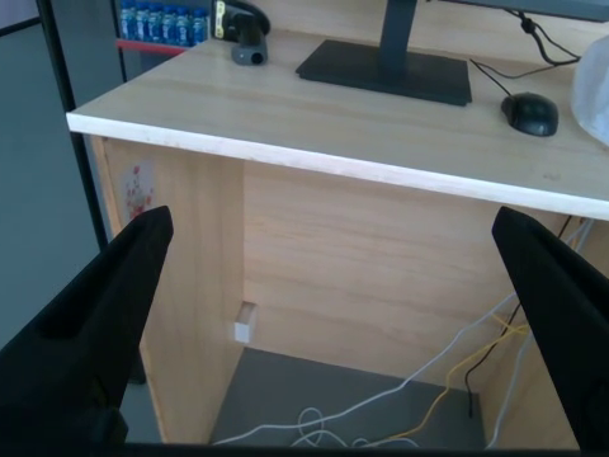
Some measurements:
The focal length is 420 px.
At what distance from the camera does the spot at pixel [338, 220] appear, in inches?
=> Close to 36.1 inches.
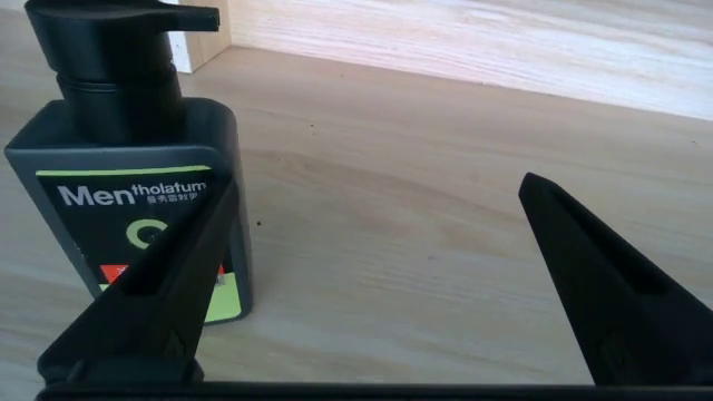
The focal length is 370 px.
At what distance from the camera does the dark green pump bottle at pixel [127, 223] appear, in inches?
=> Close to 4.8 inches.
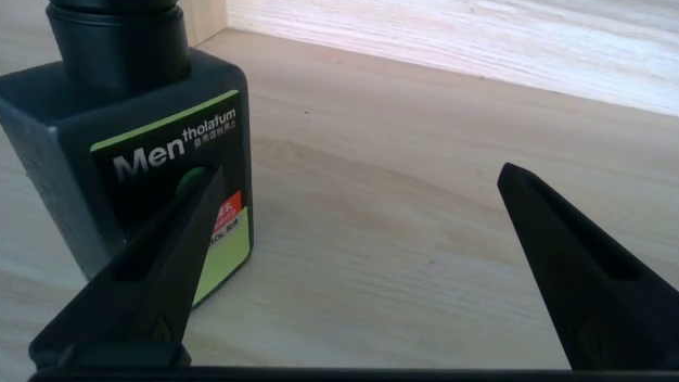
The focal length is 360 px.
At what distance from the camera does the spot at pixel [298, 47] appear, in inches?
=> Close to 15.6 inches.
